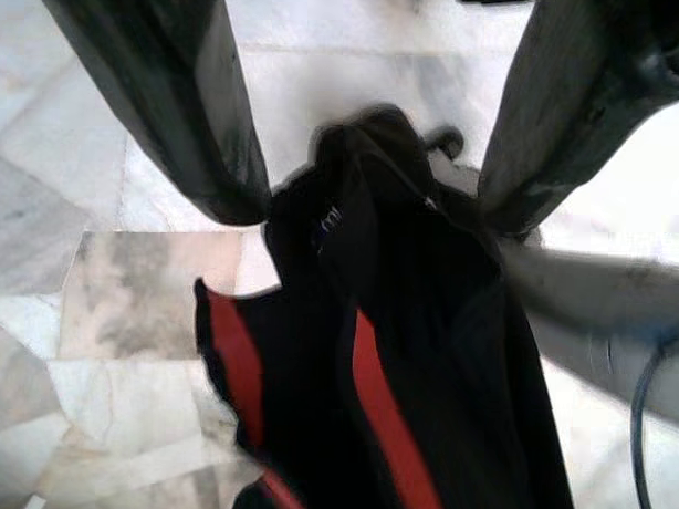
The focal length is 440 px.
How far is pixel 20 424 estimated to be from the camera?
979mm

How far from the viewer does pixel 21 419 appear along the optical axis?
974mm

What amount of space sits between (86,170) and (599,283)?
2.521 ft

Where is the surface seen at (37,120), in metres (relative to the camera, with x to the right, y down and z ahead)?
(-0.485, -0.215, 0.705)

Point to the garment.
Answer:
(398, 351)

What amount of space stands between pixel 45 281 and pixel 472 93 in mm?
835

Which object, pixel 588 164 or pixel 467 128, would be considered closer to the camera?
pixel 588 164

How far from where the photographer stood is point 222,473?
1.09 meters

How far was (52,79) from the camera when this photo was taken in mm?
681

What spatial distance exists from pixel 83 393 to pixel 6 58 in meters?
0.66

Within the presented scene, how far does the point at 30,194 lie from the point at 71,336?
300mm

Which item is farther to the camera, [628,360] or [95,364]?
[95,364]

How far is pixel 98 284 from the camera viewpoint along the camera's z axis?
0.83 meters

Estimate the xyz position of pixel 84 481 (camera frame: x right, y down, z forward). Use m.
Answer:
(-0.627, 0.559, 1.074)

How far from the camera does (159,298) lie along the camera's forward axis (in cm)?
85.1

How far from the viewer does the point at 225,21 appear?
0.07 meters

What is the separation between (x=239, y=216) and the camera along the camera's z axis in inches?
3.59

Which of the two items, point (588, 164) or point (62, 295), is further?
point (62, 295)
